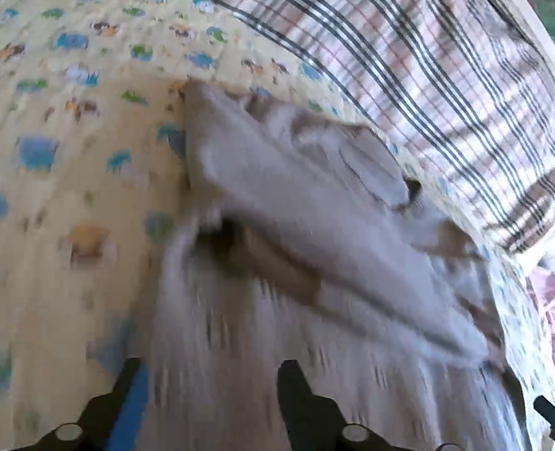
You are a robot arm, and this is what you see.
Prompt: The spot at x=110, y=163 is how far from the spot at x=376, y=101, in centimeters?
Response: 44.5

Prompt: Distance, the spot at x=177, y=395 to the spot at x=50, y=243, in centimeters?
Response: 9.6

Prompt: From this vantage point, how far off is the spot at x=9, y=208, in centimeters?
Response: 13.6

